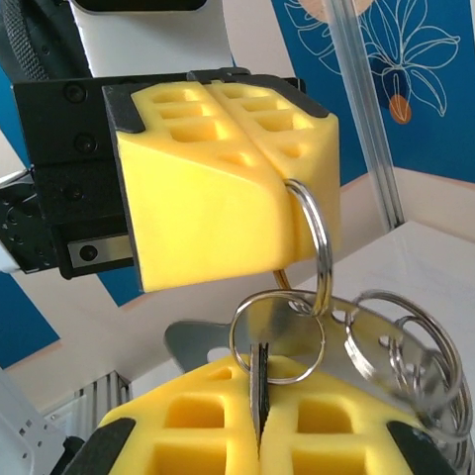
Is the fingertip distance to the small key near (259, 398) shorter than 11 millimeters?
no
